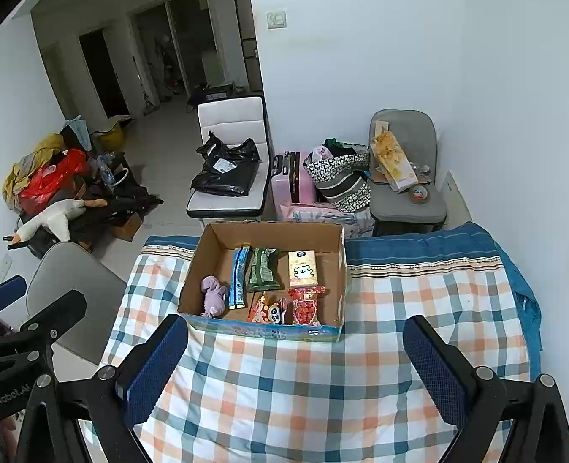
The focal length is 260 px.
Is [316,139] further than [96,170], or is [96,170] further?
[96,170]

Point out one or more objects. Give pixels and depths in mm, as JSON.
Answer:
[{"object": "small panda toy", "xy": [272, 310], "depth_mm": 535}, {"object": "blue cloth", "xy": [423, 243], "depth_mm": 657}, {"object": "tissue pack", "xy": [303, 270], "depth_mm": 597}, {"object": "purple plush", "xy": [213, 295], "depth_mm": 587}, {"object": "green packet", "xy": [263, 270], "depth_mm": 629}, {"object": "red packet", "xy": [307, 308], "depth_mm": 551}]

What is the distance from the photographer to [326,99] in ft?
4.097

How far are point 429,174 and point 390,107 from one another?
1.440ft

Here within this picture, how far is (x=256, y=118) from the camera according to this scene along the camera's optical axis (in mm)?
1360

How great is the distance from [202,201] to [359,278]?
102.9 cm

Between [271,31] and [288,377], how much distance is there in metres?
1.383

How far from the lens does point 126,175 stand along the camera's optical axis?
6.827 ft

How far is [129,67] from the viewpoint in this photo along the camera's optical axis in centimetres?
334.8

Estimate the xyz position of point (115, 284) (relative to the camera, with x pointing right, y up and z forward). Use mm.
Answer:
(-726, -217, 932)

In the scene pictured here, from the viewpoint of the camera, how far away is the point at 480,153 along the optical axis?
32.03 inches

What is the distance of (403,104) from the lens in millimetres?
1161

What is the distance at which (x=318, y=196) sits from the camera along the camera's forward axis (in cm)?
139.9

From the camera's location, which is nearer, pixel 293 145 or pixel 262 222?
pixel 262 222

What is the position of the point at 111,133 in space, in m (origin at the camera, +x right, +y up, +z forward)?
(-2.534, 1.443, 3.000)

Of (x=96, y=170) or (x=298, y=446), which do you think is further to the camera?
(x=96, y=170)

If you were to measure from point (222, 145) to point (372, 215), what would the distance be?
931mm

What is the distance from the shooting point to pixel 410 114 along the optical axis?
116.8 centimetres
